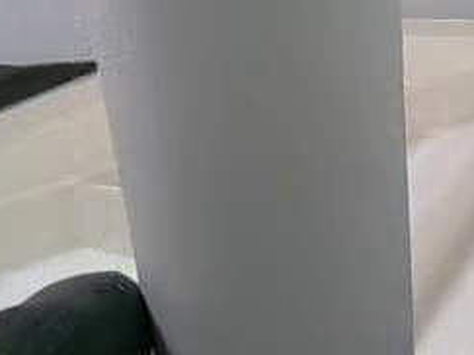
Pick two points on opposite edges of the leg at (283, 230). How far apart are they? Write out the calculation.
Physical span ≈ 3.1 cm
Edge pixels: (133, 245), (407, 218)
Apparent span = sqrt((407 - 133)^2 + (245 - 218)^2) = 275 px
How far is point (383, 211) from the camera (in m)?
0.085
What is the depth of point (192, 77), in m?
0.076
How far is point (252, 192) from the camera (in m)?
0.078
